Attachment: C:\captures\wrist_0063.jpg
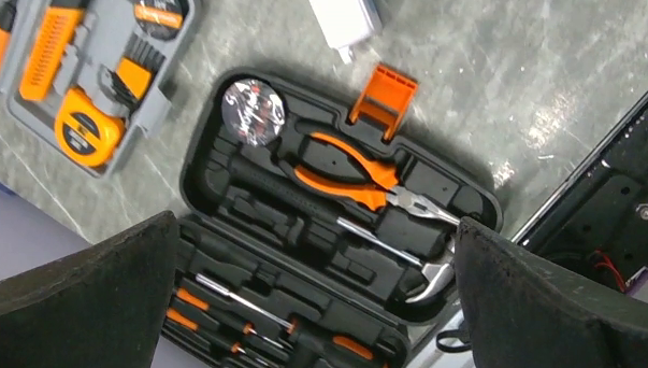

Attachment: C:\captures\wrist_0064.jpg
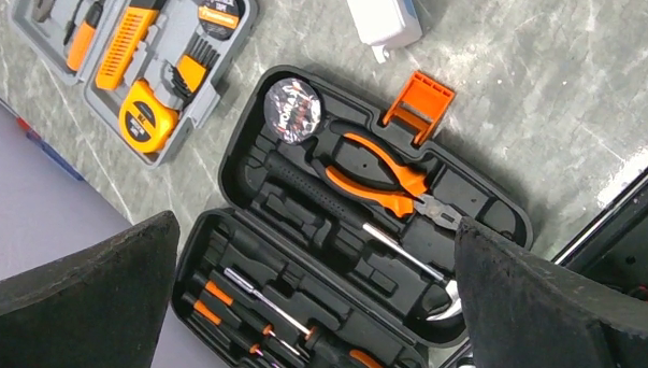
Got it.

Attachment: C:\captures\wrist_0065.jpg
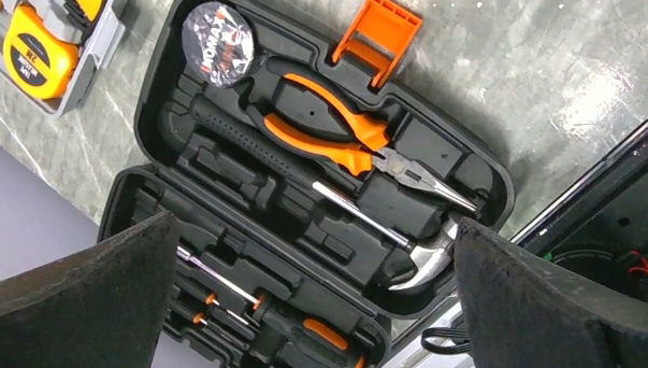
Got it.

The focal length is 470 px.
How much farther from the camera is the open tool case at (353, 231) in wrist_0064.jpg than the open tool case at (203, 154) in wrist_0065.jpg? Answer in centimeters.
6.2 cm
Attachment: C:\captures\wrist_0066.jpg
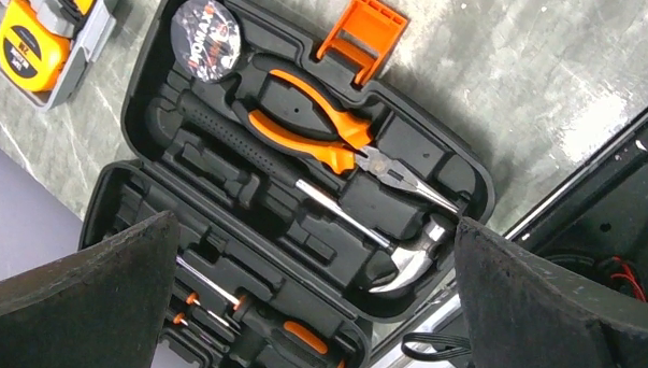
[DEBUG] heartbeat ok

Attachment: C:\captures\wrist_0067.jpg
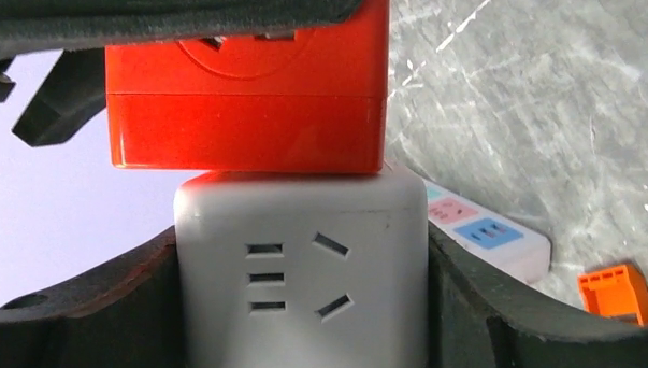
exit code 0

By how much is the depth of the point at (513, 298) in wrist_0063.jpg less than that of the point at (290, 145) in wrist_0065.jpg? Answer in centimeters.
21.3 cm
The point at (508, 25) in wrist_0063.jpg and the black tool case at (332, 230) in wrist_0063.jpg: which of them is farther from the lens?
the black tool case at (332, 230) in wrist_0063.jpg
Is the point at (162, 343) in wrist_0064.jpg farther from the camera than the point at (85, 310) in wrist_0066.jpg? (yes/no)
yes
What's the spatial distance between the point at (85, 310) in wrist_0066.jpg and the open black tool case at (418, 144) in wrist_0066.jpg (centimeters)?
22.0 cm
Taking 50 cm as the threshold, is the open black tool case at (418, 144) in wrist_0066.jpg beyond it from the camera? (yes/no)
no
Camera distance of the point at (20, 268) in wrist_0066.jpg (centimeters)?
41.9 cm
